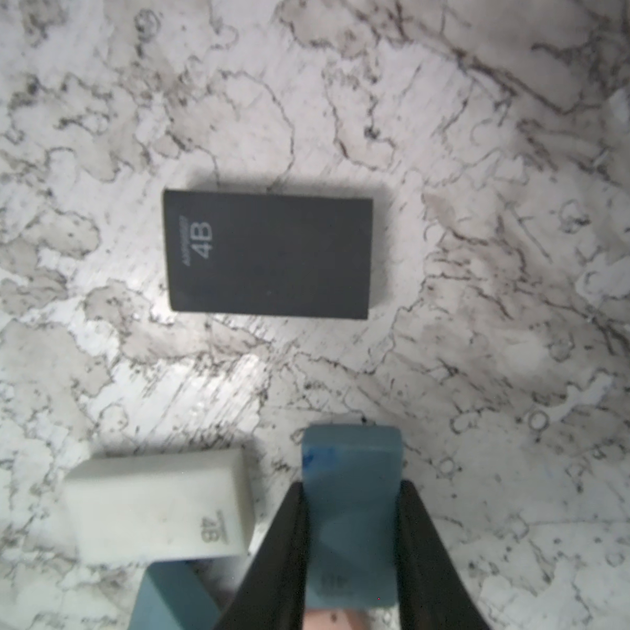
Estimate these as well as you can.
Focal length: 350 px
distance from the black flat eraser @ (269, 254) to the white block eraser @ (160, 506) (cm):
7.0
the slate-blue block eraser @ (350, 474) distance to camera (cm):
8.5
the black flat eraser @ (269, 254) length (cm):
4.6
